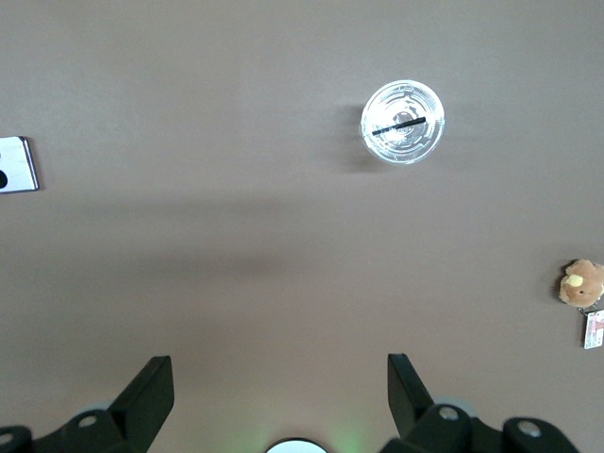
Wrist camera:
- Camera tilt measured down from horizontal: 78 degrees
